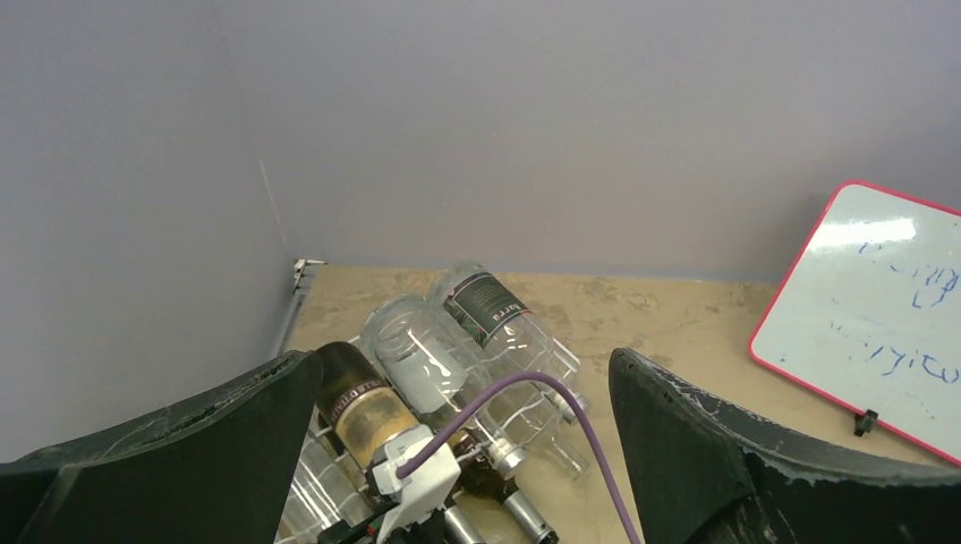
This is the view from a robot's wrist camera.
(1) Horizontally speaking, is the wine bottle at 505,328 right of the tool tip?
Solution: yes
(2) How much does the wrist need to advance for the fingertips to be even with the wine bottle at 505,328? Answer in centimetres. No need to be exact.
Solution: Roughly 25 centimetres.
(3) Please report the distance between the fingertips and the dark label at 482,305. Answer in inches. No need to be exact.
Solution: roughly 17 inches
